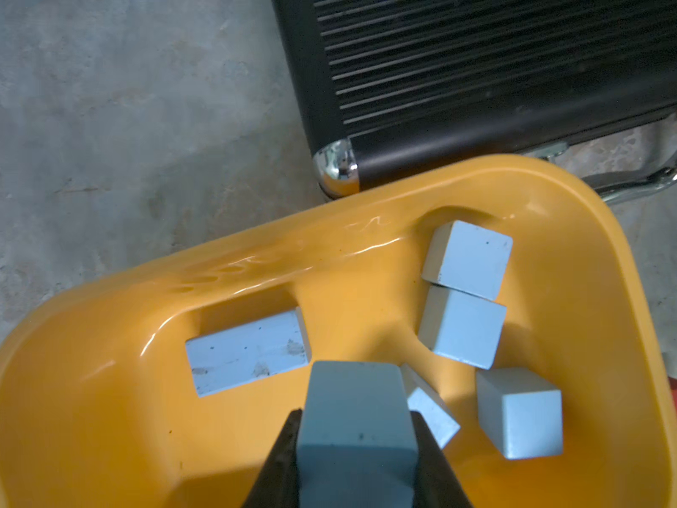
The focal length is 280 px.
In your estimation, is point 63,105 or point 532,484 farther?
point 63,105

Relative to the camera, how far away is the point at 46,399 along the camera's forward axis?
122 mm

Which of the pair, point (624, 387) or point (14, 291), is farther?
point (14, 291)

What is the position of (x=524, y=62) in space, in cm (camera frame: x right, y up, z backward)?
(6.9, 6.6, -10.3)

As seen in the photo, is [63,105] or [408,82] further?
[63,105]

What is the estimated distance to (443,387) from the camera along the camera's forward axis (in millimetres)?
163

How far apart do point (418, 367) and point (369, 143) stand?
121 millimetres

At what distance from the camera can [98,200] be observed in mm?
173

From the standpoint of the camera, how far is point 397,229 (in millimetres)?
152

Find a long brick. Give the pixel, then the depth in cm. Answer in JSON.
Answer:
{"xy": [247, 352], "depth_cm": 15.2}

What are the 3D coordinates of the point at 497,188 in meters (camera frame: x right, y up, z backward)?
(0.066, 0.025, -0.114)

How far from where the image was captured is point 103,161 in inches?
6.82

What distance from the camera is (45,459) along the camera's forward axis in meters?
0.12

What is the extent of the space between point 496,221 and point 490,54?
0.07 metres

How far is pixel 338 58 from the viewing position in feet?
0.34

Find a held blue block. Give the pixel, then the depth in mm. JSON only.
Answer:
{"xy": [352, 395], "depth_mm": 81}

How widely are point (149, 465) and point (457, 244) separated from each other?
0.650 ft

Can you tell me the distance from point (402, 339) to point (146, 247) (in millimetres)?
157

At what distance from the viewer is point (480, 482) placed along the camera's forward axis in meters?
0.15
